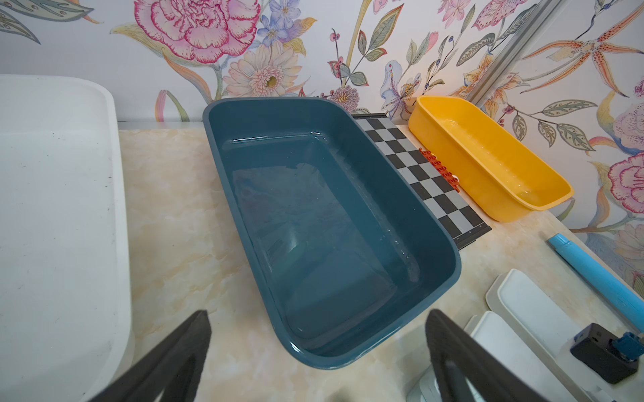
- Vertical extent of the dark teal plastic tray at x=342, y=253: 7 cm.
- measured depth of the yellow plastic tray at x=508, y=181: 57 cm.
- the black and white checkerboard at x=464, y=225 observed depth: 37 cm.
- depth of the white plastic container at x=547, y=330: 33 cm.
